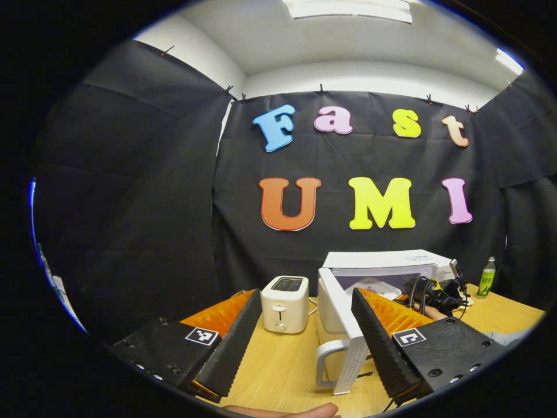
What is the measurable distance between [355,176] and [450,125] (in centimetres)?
84.8

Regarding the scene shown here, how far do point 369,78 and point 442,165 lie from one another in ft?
3.024

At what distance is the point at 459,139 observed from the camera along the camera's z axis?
2.150 ft

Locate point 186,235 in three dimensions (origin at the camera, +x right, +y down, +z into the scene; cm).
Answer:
(-44.9, 13.8, 81.1)

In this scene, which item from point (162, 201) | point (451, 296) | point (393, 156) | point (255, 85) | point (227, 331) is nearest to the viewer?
point (227, 331)

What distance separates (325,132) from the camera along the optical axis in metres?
0.928

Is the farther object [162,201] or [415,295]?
[162,201]

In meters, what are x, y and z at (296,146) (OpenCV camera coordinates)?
(0.085, -0.388, 0.952)

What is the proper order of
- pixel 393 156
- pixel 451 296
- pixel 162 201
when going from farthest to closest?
pixel 393 156, pixel 162 201, pixel 451 296

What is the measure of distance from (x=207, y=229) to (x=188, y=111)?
2.394 ft

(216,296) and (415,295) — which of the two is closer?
(415,295)

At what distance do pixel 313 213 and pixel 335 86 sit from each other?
102.2 cm

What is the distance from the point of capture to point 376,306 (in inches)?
3.93

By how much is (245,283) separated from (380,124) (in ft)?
4.124

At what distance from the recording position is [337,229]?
823mm

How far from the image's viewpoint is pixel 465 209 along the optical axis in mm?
611

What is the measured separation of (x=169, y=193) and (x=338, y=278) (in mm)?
791

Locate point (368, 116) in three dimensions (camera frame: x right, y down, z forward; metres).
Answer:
(0.503, -0.635, 0.876)

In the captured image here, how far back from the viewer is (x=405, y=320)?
0.230ft

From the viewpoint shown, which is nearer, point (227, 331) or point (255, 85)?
point (227, 331)

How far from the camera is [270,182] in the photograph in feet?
3.075

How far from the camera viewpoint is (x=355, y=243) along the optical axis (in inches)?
31.04

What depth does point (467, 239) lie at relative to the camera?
58.5 cm
